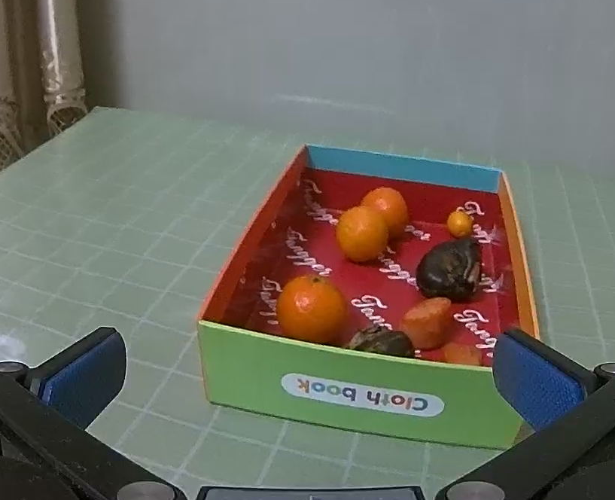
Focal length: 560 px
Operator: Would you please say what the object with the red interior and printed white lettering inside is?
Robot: It is an open, shallow cardboard box with sides of different colours.
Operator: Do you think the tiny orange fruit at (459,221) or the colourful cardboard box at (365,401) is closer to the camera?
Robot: The colourful cardboard box
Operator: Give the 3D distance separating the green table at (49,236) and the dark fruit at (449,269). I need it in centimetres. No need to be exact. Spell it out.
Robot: Thirty-one centimetres
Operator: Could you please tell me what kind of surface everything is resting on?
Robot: A pale green checked tabletop.
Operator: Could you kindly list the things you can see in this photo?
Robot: I can see an open box holding several round orange fruits, two dark lumpy objects and some orange-red pieces, along with a checked table surface, part of a curtain, a plain wall and the gripper's jaws.
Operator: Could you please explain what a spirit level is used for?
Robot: A spirit level is used to check whether a surface is perfectly horizontal or vertical.
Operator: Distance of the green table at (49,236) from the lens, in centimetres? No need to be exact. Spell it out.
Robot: Forty-two centimetres
